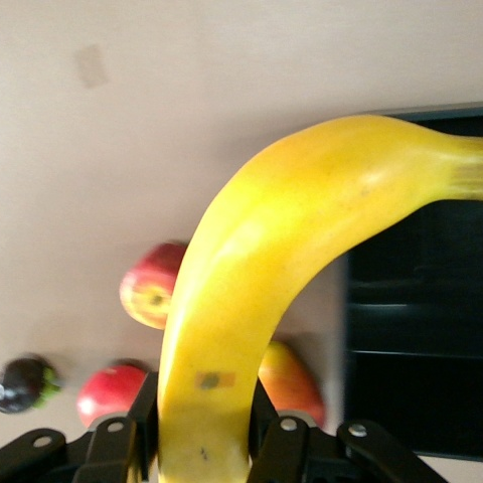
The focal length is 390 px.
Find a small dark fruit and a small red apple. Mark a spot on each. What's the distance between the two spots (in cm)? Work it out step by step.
Small dark fruit: at (22, 384), depth ≈ 44.2 cm
Small red apple: at (148, 293), depth ≈ 32.3 cm
Offset across the image ≈ 20.7 cm
Depth offset = 44.2 − 32.3 = 11.9 cm
Distance = √(offset across the image² + depth offset²) = √(20.7² + 11.9²) = 23.9 cm
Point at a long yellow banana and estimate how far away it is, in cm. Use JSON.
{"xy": [287, 231], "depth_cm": 10.2}
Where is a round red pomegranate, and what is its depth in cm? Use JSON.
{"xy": [111, 395], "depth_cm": 40.0}
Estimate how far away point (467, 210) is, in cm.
29.6
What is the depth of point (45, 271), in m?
0.414
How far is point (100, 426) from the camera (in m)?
0.117
